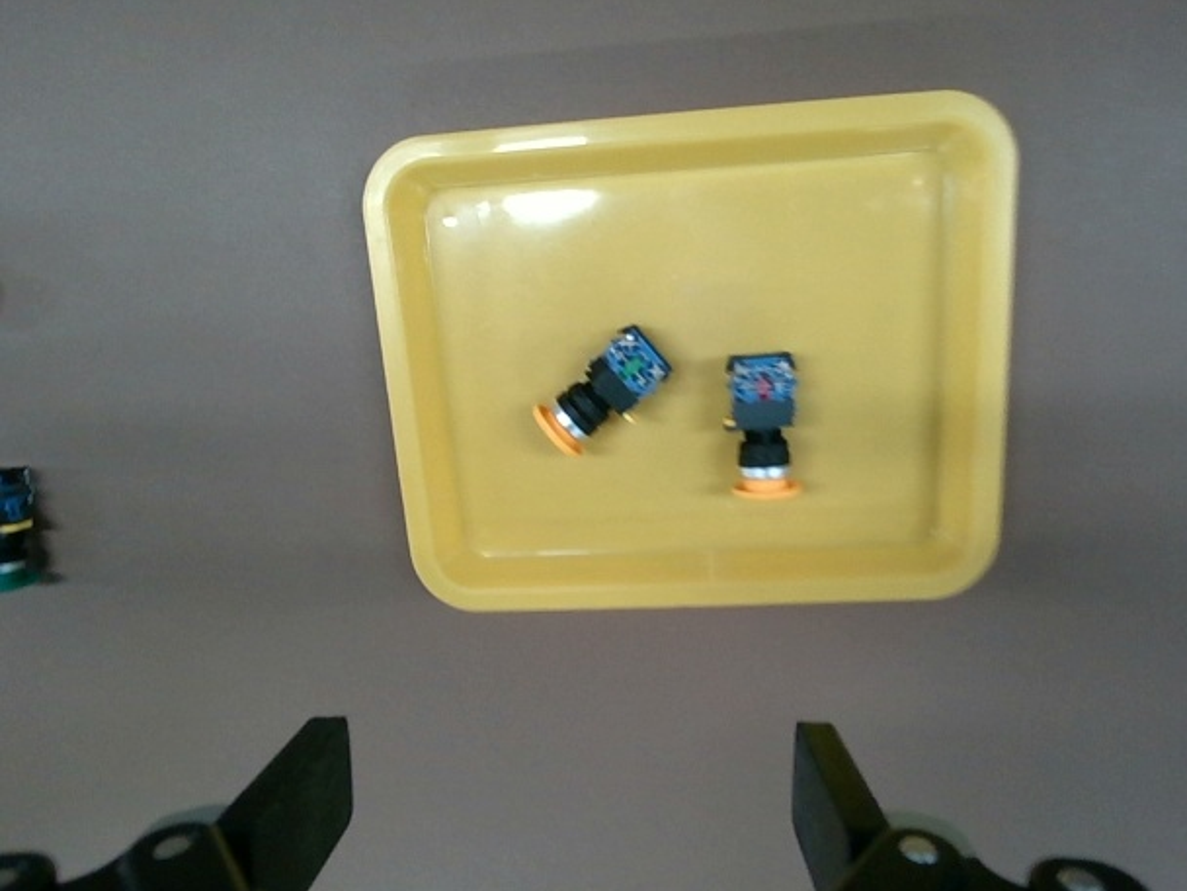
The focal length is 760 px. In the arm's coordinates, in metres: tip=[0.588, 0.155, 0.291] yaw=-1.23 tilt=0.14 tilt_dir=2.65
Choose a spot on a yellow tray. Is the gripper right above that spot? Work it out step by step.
Yellow tray: at (834, 231)
Spot straight below the gripper: (656, 463)
Gap right in the picture ≈ 0.098 m
Gap up in the picture ≈ 0.129 m
Picture right, in the arm's axes = (cos(yaw), sin(yaw)) = (cos(-1.23), sin(-1.23)) = (0.334, -0.942)
Picture up, in the arm's axes = (-sin(yaw), cos(yaw)) = (0.942, 0.334)
Move = gap right × picture right + gap up × picture up = 0.098 × (0.334, -0.942) + 0.129 × (0.942, 0.334) = (0.154, -0.049) m
New position = tip + move = (0.588, 0.155) + (0.154, -0.049) = (0.742, 0.106) m
Length of the move = √(0.154² + (-0.049)²) = 0.162 m
Lined up (within 0.02 m)? 0.162 ≥ 0.02, so no
